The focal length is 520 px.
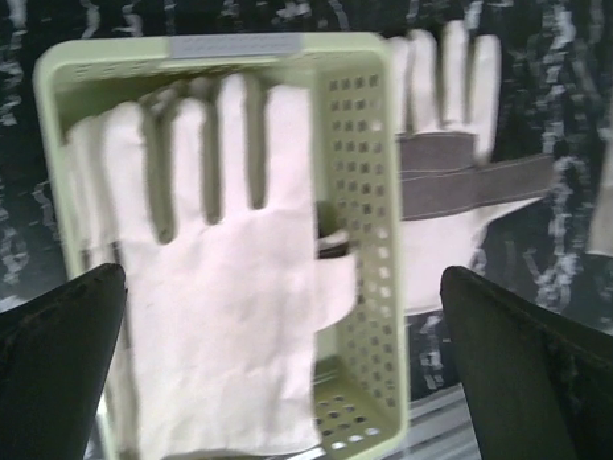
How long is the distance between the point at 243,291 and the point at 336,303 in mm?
71

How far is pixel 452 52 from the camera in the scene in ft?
1.45

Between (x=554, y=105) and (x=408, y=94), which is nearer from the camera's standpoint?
(x=408, y=94)

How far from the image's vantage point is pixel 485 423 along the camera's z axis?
4.74 inches

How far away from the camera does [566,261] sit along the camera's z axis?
591 mm

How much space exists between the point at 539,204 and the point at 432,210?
0.17 m

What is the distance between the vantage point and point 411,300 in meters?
0.47

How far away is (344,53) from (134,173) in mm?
148

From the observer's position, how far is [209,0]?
1.147 ft

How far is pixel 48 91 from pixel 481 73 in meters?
0.37

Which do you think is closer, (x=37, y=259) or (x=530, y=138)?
(x=37, y=259)

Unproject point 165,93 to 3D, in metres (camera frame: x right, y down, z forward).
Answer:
(-0.083, -0.081, 0.301)

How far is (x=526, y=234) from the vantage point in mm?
551

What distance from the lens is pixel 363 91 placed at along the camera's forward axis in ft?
1.15

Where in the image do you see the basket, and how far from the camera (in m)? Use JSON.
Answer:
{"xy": [377, 233], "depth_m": 0.372}

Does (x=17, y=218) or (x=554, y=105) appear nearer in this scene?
(x=17, y=218)

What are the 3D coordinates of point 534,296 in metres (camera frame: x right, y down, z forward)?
(0.247, 0.072, 0.574)

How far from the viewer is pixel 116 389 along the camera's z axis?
322mm
